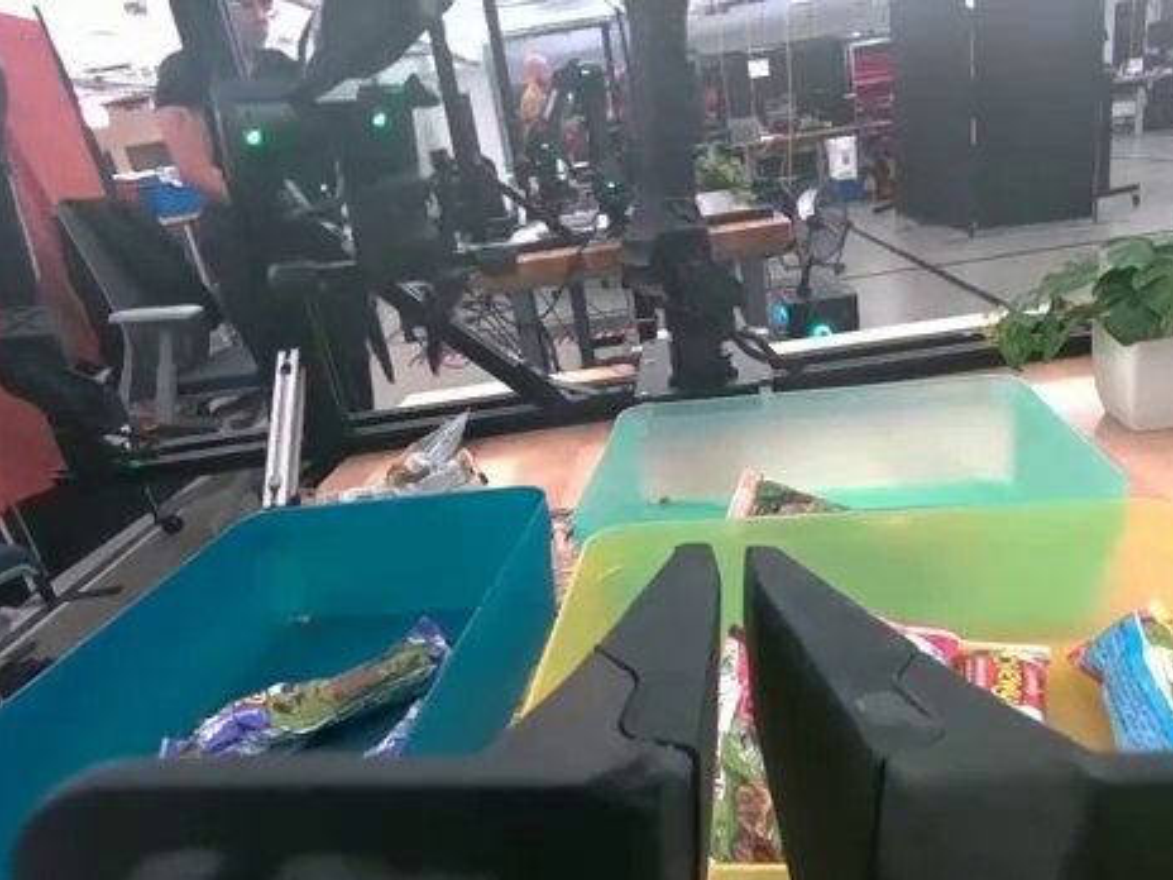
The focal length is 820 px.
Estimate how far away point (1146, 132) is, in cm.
415.9
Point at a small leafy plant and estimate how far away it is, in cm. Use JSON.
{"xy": [1138, 287], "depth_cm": 51.9}
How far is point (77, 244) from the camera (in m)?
2.186
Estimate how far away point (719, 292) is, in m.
0.717
